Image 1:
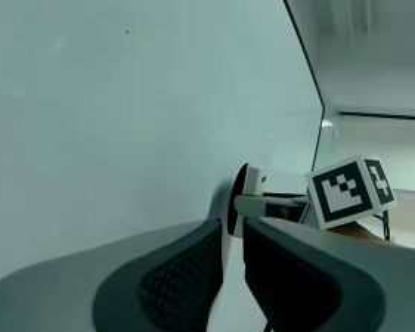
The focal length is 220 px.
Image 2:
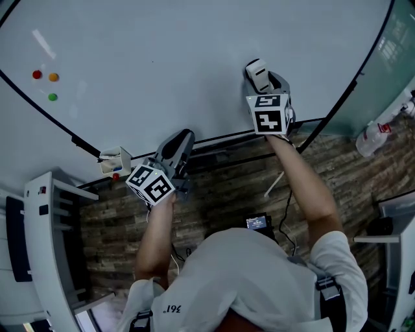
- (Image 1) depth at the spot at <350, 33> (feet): 6
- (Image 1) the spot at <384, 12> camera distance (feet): 5
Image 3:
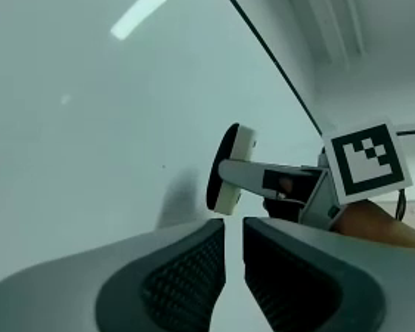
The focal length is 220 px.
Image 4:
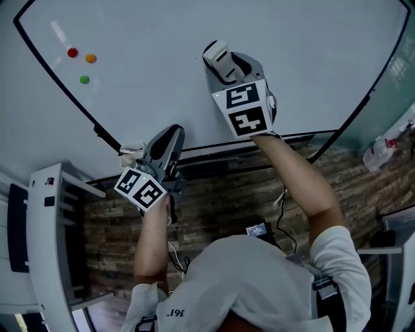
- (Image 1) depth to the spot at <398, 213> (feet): 10
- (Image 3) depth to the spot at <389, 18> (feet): 5
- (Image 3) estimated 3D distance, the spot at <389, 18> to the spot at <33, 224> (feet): 10
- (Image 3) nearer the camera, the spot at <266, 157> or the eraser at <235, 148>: eraser at <235, 148>
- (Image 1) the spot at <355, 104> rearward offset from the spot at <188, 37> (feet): 5
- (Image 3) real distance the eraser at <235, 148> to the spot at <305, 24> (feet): 9
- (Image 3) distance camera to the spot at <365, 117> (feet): 6
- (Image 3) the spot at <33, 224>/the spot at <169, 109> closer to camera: spot at <33, 224>
